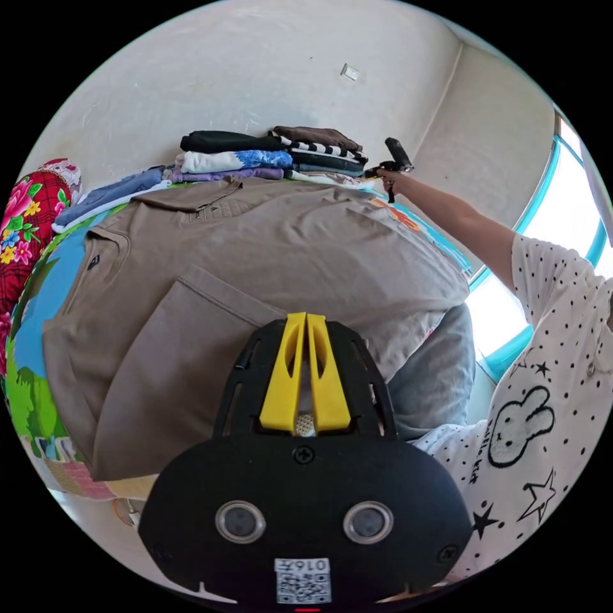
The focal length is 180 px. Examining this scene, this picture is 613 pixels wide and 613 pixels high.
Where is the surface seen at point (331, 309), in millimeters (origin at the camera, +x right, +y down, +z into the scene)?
(30, -5, 240)

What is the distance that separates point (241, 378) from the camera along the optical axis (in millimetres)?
75

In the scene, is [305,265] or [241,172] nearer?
[305,265]

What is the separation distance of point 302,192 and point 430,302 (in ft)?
1.700

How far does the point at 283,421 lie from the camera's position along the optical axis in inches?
2.36

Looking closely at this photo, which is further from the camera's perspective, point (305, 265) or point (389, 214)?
point (389, 214)

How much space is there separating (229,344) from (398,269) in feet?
1.220

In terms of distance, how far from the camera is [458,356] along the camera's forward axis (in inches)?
16.22

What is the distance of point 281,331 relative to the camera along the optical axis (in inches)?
4.05

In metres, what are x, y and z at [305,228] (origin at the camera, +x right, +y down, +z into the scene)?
(-0.008, -0.188, 0.374)

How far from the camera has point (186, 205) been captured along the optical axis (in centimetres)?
33.1

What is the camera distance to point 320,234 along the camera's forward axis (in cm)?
37.2

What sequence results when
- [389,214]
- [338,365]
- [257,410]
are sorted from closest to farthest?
1. [257,410]
2. [338,365]
3. [389,214]

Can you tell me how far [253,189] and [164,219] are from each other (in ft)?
0.994

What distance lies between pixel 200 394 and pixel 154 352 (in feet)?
0.225

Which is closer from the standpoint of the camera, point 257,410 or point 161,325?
point 257,410

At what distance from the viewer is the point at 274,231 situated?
1.105ft

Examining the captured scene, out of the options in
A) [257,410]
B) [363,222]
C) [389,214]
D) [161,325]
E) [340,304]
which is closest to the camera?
[257,410]

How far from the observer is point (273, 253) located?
29.1 cm

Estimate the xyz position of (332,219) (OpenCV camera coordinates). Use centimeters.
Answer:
(6.2, -24.7, 43.8)

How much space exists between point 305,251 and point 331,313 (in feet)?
0.466

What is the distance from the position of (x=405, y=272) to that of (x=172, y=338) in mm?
439

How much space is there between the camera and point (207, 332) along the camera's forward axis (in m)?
0.175
